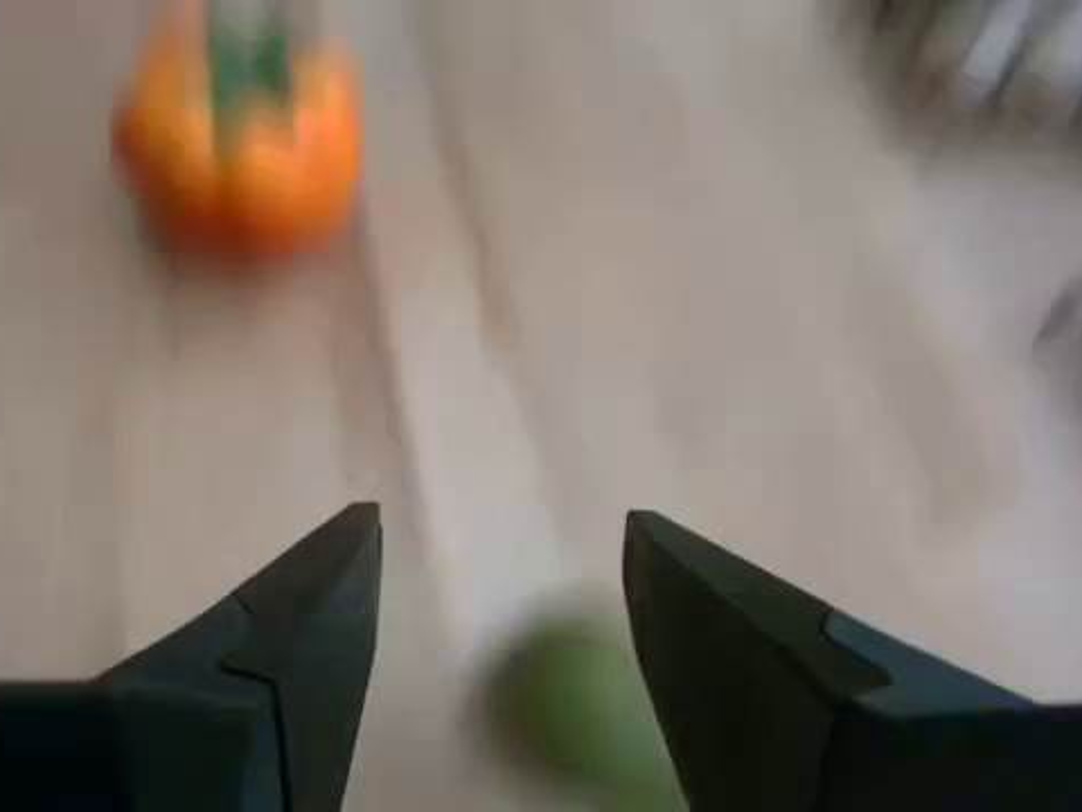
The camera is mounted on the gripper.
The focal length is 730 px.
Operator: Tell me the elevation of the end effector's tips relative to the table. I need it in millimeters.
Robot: 126 millimetres.
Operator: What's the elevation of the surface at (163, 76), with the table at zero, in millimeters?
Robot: 61 millimetres.
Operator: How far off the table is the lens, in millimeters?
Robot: 228 millimetres.
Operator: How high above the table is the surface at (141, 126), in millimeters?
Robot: 53 millimetres.
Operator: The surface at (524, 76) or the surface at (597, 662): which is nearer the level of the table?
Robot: The surface at (524, 76).
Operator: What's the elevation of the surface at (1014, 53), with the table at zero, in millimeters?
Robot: 41 millimetres.
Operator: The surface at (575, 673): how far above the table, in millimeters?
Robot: 39 millimetres.
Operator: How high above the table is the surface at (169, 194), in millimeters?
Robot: 41 millimetres.
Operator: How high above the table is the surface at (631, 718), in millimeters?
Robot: 44 millimetres.
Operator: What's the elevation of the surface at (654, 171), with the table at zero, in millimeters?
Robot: 0 millimetres.
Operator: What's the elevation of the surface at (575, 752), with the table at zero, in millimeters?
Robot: 39 millimetres.
